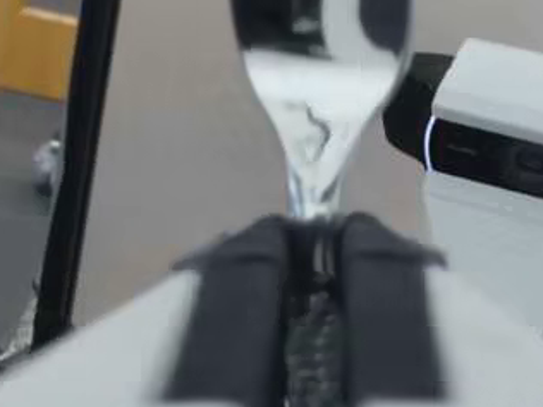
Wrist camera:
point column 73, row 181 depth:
764 mm
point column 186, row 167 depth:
785 mm
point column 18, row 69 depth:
2891 mm
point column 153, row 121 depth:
766 mm
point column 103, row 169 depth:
776 mm
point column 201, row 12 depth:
735 mm
